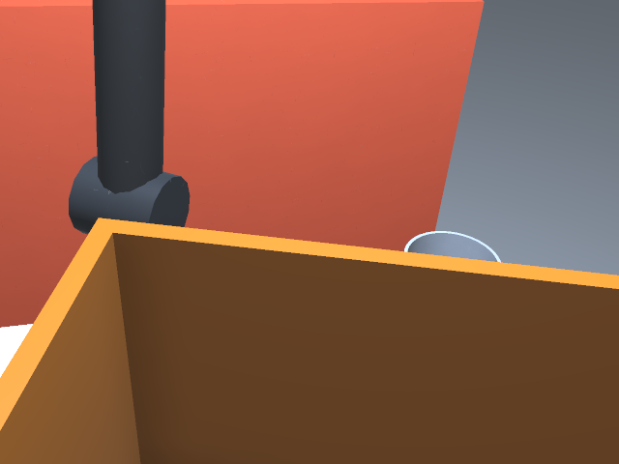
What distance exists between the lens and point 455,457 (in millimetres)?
464

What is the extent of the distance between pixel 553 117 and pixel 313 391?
8.947 feet

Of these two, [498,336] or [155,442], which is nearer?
[498,336]

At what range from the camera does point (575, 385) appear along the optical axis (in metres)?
0.41

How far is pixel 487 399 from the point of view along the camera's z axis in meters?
0.43

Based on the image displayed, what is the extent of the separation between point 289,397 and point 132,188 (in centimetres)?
18.6

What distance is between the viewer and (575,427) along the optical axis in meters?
0.44

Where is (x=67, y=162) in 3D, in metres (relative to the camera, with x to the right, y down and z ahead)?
(-0.285, -0.081, 0.809)

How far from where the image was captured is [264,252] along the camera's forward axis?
1.241 ft

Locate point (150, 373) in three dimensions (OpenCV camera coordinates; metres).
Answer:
(-0.103, 0.091, 0.444)

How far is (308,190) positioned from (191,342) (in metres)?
0.51

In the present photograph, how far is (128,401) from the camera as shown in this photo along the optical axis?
44.9 centimetres

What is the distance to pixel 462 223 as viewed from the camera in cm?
219.7

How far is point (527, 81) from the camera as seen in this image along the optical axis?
125.91 inches

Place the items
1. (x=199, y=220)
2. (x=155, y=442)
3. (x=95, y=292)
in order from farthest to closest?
1. (x=199, y=220)
2. (x=155, y=442)
3. (x=95, y=292)

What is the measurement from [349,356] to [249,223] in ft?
1.72

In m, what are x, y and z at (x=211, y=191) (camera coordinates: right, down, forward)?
(-0.126, -0.051, 0.881)

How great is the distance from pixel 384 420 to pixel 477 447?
0.214ft

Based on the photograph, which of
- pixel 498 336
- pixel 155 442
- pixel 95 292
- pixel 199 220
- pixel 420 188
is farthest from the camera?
pixel 420 188

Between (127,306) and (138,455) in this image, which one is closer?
(127,306)

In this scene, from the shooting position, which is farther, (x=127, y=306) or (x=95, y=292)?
(x=127, y=306)

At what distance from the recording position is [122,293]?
0.41m

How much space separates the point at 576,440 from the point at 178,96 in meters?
0.56
